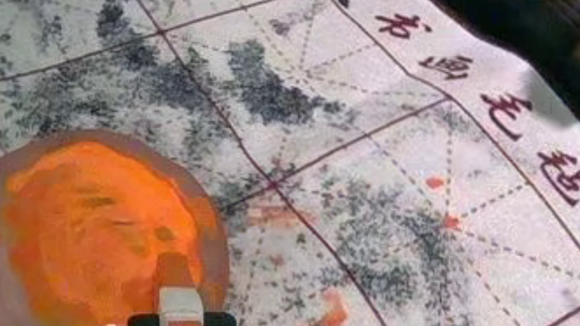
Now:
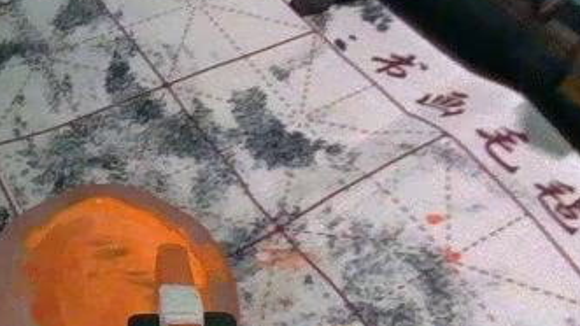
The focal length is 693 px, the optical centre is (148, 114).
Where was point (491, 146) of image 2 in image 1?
[494, 112]
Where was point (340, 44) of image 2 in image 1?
[343, 1]
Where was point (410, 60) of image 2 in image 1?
[415, 21]
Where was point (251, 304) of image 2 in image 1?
[240, 261]
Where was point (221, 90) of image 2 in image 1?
[218, 40]
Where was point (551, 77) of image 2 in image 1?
[563, 43]
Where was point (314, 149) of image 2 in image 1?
[312, 106]
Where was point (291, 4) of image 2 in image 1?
out of view
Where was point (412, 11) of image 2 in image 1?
out of view
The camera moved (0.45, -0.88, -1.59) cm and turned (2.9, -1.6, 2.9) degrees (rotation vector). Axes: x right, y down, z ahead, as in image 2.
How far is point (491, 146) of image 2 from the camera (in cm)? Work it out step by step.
In image 1: (494, 112)
Lens distortion: small
With the camera's turn undone = (494, 112) rotated by (-2.9, 1.6, -2.9) degrees = (519, 129)
Parallax in x = 519 - 491 = 28 px
Pixels from centre = 519 - 148 = 371 px
Depth = (focal length × move right - pixels from centre × move ahead) / parallax = (693 × 0.45 - 371 × (-1.59)) / 28 = (311.85 - (-589.89)) / 28 = 901.74 / 28 = 32.2 cm
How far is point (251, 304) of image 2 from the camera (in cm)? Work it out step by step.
In image 1: (240, 261)
Lens distortion: small
With the camera's turn undone = (240, 261) rotated by (-2.9, 1.6, -2.9) degrees = (269, 293)
Parallax in x = 269 - 251 = 18 px
Pixels from centre = 269 - 148 = 121 px
Depth = (focal length × move right - pixels from centre × move ahead) / parallax = (693 × 0.45 - 121 × (-1.59)) / 18 = (311.85 - (-192.39)) / 18 = 504.24 / 18 = 28.0 cm
